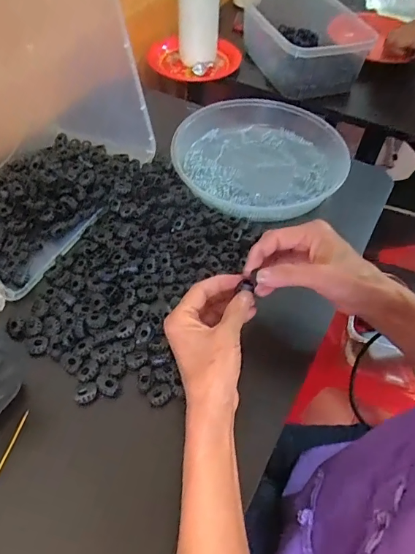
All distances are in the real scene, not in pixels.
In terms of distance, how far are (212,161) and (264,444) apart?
38.1 centimetres

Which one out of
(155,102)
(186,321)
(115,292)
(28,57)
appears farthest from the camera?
(155,102)

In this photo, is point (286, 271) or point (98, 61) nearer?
point (286, 271)

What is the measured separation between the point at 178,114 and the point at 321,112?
252 mm

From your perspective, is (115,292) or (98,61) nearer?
(115,292)

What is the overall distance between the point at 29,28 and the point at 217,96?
34.3 centimetres

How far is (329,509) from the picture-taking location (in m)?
0.393

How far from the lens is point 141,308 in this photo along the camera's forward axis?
1.413 ft

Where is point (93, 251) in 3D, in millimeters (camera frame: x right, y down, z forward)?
(-130, -30, 471)

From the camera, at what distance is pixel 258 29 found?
0.658m

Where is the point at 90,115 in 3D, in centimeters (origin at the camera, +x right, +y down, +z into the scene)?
(-16.2, -22.4, 57.4)

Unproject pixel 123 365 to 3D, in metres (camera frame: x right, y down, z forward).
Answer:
(-0.080, 0.084, 0.393)

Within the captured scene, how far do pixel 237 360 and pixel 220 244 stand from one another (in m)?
0.190

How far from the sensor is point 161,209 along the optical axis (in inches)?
20.32

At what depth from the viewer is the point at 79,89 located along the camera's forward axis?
1.818ft

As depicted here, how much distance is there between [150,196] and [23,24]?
0.859ft

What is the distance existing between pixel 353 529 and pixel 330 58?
0.654 meters

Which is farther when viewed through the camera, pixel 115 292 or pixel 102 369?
pixel 115 292

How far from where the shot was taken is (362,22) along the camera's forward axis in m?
0.852

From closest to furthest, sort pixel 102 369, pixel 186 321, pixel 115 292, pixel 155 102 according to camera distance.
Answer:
pixel 186 321, pixel 102 369, pixel 115 292, pixel 155 102

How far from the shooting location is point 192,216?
0.516 m

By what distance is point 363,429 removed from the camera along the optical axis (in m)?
0.533

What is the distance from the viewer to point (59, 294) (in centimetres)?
43.6
